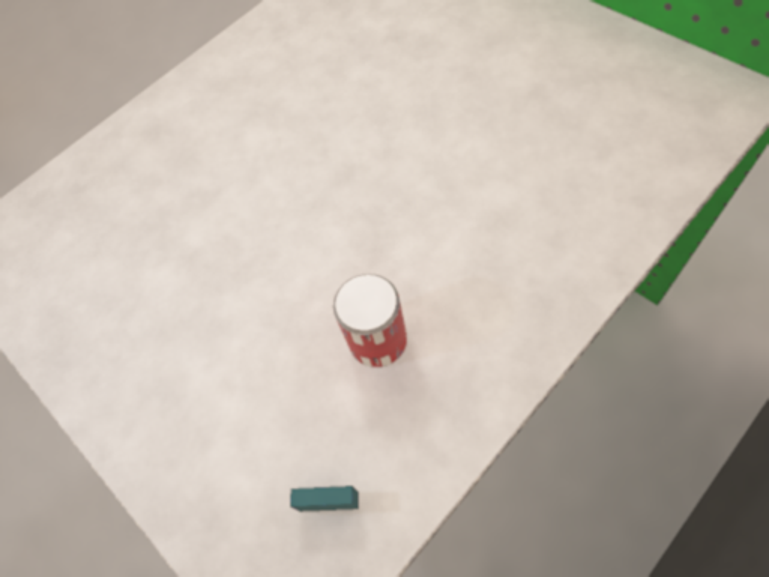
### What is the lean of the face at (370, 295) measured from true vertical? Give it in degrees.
90 deg.

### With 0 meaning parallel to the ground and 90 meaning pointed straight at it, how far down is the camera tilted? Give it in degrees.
62 deg.

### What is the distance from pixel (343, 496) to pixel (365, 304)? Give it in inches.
7.9 inches.

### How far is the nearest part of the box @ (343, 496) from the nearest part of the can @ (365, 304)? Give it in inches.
5.7 inches.

